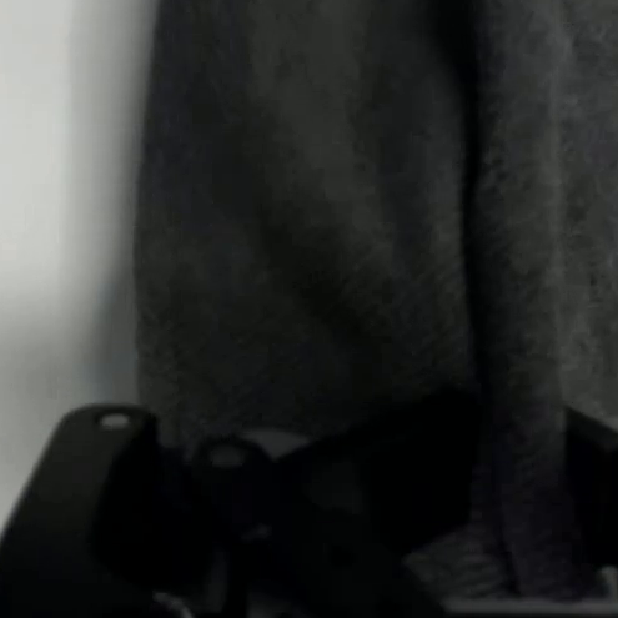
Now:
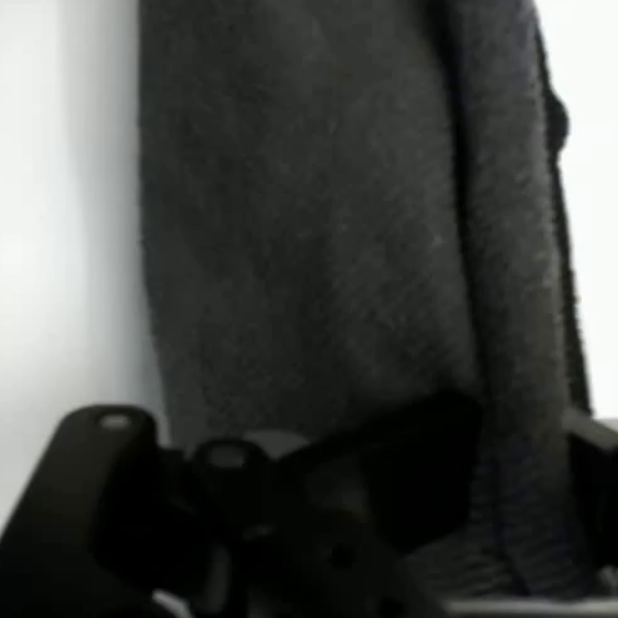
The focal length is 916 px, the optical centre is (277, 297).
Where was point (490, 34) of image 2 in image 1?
moved
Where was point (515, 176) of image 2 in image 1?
moved
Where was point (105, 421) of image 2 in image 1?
on the gripper
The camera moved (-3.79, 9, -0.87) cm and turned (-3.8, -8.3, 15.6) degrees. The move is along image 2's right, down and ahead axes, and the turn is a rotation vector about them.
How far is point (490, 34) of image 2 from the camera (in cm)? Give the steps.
Same point in image 1: it moved, so can't triangulate
Depth by eye ≈ 16.2 cm
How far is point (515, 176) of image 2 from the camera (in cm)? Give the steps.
Same point in image 1: it moved, so can't triangulate
Depth by eye ≈ 15.5 cm
